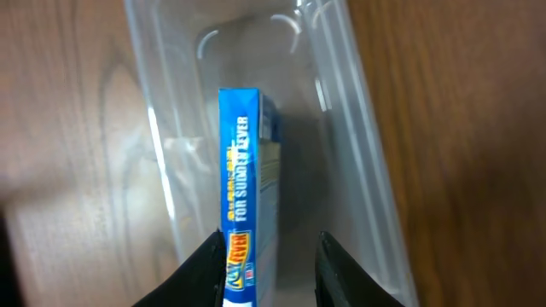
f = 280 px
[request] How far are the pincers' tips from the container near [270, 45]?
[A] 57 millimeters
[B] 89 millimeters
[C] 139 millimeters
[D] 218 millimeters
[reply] D
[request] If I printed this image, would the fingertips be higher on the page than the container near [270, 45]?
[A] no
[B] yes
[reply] A
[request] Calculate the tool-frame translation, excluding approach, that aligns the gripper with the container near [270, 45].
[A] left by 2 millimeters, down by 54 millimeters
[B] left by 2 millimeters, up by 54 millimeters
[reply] B
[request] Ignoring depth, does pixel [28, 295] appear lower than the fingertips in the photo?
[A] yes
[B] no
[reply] A
